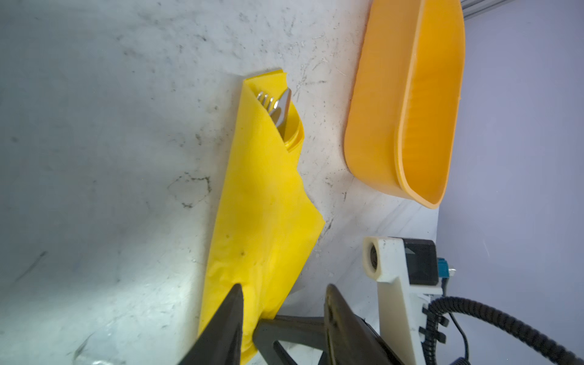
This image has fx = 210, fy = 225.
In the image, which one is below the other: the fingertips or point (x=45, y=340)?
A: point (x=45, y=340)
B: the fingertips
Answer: A
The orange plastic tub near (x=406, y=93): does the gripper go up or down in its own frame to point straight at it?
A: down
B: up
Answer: B
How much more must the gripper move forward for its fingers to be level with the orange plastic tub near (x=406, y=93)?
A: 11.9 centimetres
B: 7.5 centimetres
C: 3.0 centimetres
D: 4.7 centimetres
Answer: A
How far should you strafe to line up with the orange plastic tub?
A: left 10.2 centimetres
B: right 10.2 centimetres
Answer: B
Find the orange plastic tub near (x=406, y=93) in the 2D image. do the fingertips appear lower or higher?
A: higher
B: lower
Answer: B
